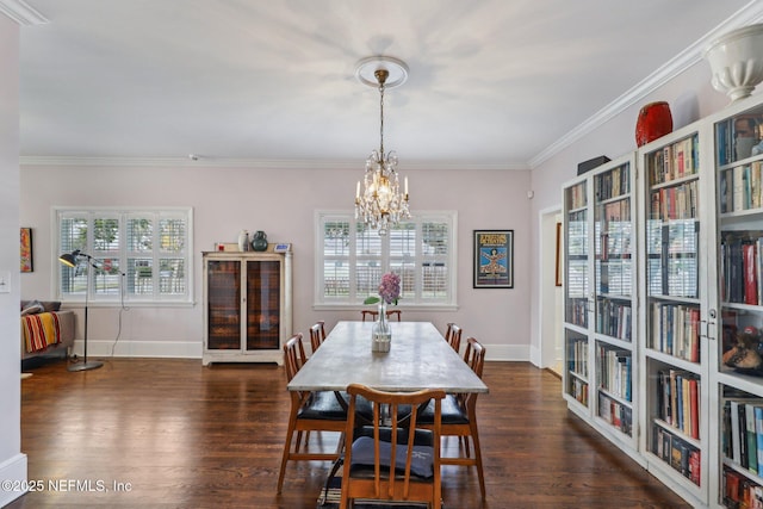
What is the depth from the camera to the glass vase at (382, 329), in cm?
290.0
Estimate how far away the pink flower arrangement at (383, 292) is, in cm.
290.2
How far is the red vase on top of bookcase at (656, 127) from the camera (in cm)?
266.0
